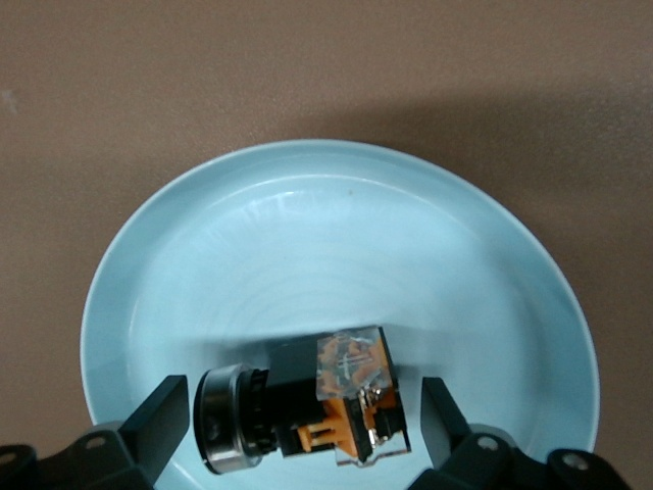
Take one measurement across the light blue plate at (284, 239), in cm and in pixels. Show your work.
Physical size ≈ 17.0 cm
Opposite edges: (84, 315), (582, 315)
Size in the image = 582 − 84 = 498 px
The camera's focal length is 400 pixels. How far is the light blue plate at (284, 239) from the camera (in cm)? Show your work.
Distance from the camera = focal length × physical size / size in the image = 400 × 17.0 / 498 = 13.7 cm
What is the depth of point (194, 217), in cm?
14.2
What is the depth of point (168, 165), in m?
0.149
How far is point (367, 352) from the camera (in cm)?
13.4
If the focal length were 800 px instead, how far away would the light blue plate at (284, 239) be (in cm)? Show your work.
Distance from the camera = focal length × physical size / size in the image = 800 × 17.0 / 498 = 27.3 cm
